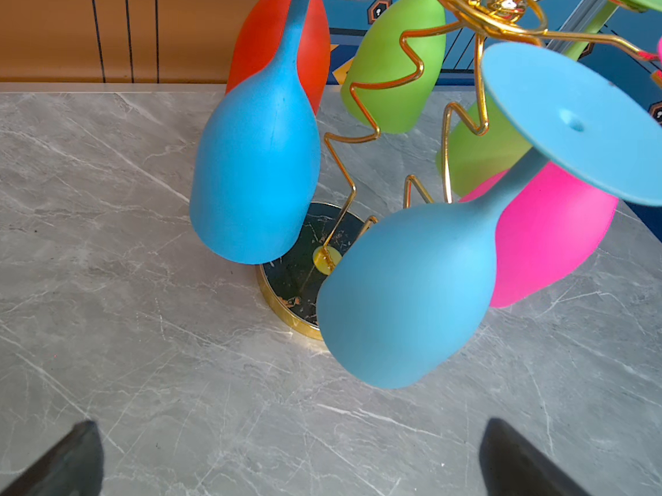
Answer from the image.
Question: Is distance camera to point (x=71, y=240) smaller than 200 mm? Return a boolean.
Answer: False

Question: Is point (x=11, y=493) more than 40 mm from where the picture was taken? Return a boolean.
Answer: True

Question: Checking: how far is point (x=300, y=9) from point (x=161, y=473)? Answer in mm.
Answer: ~318 mm.

Question: Any idea how far point (x=71, y=240) is from point (x=11, y=493)? Answer in mm.
Answer: ~356 mm.

Question: Depth reading at point (x=300, y=9)? Answer in mm.
Answer: ~166 mm.

Question: What's the distance from my viewpoint to point (x=161, y=473)? Answer in mm.
Answer: ~301 mm.

Question: I'm wondering how far point (x=593, y=164) is from point (x=543, y=80). Answer in mm.
Answer: ~38 mm.

